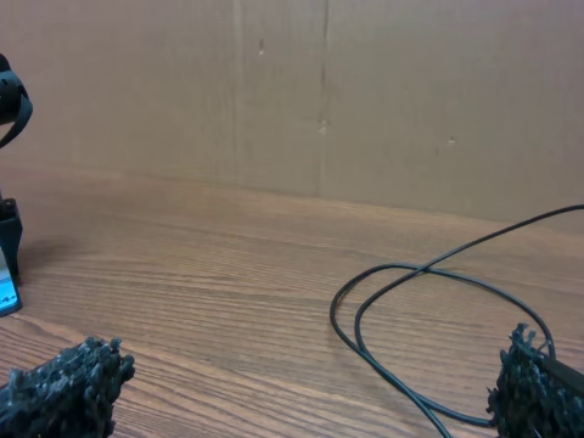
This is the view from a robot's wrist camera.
Is it pixel (293, 149) or pixel (140, 369) that's farther from the camera?
Answer:
pixel (293, 149)
Find the difference in distance from the camera, pixel (393, 124) versus pixel (172, 326). (Unit: mm)
Answer:
approximately 197 millimeters
Work out how far pixel (276, 54) is from the camera's viewpoint. (Unit: mm)
Answer:
approximately 591 millimeters
I'm trying to tell which is farther from the camera, pixel (273, 398) or pixel (147, 332).
Answer:
pixel (147, 332)
Checking: how far is pixel (276, 54) from pixel (293, 149)? (Unit: mm)
Answer:
approximately 145 millimeters
